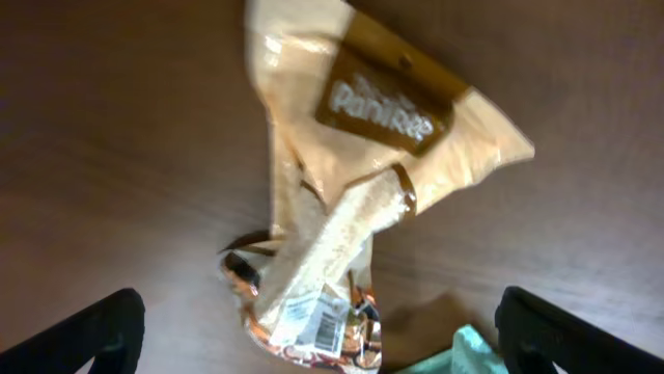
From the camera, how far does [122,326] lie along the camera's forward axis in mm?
81

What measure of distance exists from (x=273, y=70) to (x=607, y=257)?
23.2cm

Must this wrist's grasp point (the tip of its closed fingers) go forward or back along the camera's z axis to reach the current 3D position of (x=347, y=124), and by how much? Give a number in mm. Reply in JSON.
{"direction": "forward", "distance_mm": 73}

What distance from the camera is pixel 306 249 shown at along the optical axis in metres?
0.19

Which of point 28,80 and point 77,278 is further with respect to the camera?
point 77,278

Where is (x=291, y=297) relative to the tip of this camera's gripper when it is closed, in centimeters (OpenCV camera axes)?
(-2.4, 3.2, 10.6)

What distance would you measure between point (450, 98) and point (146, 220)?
0.728ft

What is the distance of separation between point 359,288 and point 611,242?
15.8 cm

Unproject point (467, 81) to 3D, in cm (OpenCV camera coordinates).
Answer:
(7.6, -6.0, 18.9)

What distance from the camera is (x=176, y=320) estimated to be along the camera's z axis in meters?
0.27

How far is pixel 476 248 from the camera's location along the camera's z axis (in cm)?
21.9

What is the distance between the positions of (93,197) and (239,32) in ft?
0.54

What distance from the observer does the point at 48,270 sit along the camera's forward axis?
0.904 feet

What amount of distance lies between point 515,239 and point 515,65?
0.10 meters

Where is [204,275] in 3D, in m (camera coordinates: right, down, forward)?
(-0.097, 0.067, 0.255)

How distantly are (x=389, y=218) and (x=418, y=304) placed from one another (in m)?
0.09

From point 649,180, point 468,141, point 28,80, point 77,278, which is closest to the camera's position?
point 468,141

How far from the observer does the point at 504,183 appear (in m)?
0.20

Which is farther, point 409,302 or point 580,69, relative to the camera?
point 409,302

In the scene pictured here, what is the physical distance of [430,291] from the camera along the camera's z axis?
233mm

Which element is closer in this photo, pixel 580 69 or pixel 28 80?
pixel 580 69

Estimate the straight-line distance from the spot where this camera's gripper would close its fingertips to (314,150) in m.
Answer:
0.10

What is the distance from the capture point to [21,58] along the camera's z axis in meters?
0.22

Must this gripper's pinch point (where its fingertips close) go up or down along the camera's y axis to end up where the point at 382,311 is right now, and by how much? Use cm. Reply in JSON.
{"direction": "down", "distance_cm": 5.5}

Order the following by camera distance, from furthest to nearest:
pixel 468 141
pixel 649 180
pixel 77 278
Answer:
pixel 77 278, pixel 649 180, pixel 468 141

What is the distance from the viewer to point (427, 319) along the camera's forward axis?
239 millimetres

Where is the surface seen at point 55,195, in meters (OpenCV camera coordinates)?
(-0.209, 0.006, 0.251)
